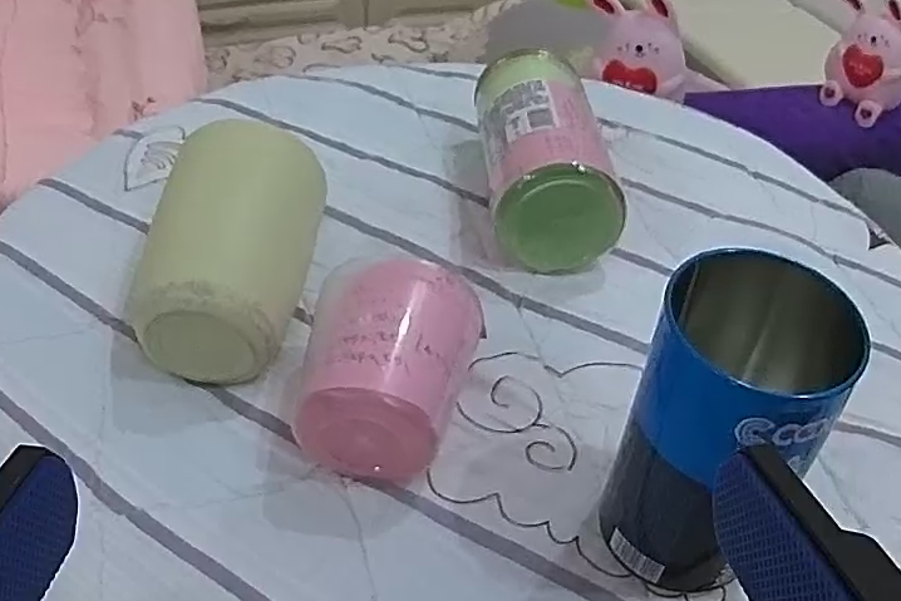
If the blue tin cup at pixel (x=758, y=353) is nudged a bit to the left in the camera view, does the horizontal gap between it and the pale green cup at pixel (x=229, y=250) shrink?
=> Yes
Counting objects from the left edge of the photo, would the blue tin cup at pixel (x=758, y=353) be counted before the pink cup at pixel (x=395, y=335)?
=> No
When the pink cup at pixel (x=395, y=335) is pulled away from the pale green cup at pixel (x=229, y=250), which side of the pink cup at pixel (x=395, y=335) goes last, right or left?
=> Left
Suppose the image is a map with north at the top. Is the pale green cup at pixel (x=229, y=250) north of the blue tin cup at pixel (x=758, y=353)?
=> Yes
